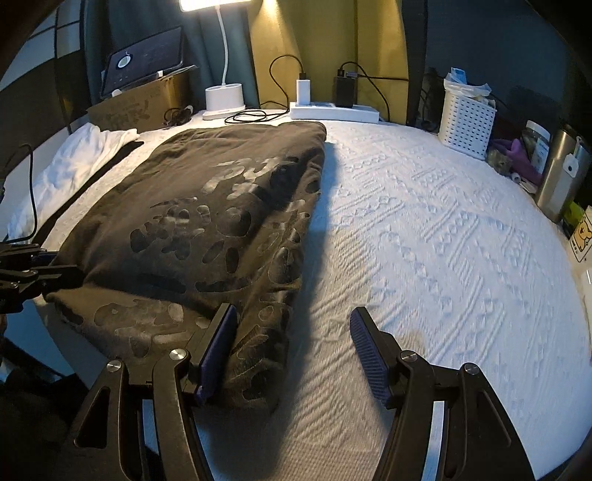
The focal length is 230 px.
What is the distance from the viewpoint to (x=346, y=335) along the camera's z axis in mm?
118

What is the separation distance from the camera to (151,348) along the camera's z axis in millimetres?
96

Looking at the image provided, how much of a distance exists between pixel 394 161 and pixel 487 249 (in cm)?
16.9

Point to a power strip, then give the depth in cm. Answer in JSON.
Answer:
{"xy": [333, 111], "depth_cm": 38.9}

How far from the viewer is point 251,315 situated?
111 millimetres

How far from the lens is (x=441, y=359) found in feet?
0.331

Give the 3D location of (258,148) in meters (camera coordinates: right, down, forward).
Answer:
(-0.039, -0.114, 0.229)

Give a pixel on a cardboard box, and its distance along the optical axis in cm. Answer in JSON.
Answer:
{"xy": [129, 111], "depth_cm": 36.8}

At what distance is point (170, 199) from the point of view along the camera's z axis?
163 millimetres

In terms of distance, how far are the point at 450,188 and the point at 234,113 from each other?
456 mm

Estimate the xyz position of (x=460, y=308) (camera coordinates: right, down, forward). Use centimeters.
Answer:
(11.2, 3.7, 12.1)

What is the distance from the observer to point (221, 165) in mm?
202

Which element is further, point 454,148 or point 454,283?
point 454,148

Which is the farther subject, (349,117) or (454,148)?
(349,117)

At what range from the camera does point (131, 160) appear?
1.020ft

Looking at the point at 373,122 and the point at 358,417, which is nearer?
the point at 358,417

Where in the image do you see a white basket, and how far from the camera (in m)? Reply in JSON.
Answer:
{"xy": [466, 122], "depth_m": 0.274}

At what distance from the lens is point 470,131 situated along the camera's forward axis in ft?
0.920

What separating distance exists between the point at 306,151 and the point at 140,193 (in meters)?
0.173

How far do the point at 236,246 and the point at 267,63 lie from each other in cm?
48.8
